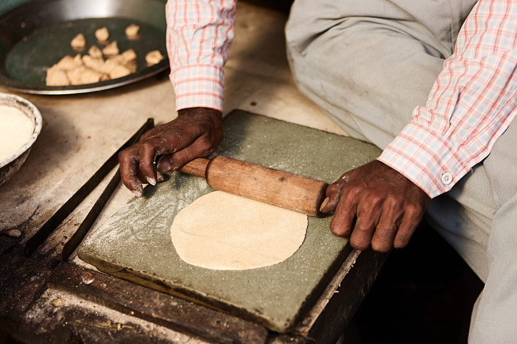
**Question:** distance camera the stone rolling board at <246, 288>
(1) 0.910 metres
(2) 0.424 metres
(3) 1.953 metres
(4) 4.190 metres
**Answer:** 1

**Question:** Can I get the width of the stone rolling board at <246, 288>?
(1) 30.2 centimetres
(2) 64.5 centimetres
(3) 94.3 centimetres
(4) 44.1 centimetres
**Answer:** 1

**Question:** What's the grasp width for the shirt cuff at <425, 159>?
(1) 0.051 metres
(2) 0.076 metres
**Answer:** 2

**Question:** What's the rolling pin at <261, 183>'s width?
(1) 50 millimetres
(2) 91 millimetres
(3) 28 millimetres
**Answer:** 1

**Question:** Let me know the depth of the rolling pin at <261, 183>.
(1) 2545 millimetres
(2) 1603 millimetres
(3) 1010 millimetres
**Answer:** 3

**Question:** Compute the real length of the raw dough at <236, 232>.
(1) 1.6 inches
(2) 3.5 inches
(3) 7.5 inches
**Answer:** 3

